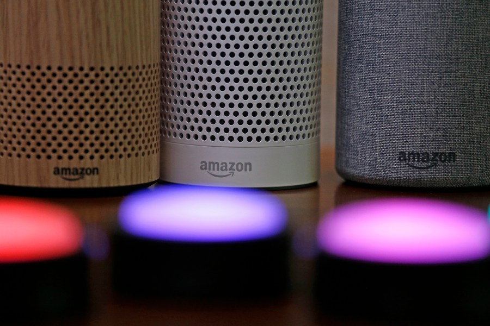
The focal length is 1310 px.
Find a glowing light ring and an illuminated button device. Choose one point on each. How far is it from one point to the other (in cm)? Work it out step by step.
Glowing light ring: pixel (202, 213), depth ≈ 61.8 cm
Illuminated button device: pixel (201, 243), depth ≈ 58.2 cm
Offset in the image plane ≈ 1.2 cm
Depth offset = 61.8 - 58.2 = 3.6 cm
Total distance = sqrt(offset in the image plane^2 + depth offset^2) = sqrt(1.2^2 + 3.6^2) = 3.8 cm
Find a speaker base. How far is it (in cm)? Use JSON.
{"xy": [240, 165], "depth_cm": 64.6}
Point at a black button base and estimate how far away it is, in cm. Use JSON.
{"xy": [201, 267], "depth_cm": 57.5}
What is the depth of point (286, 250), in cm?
59.2
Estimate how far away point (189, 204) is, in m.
0.631
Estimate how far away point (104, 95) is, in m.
0.618
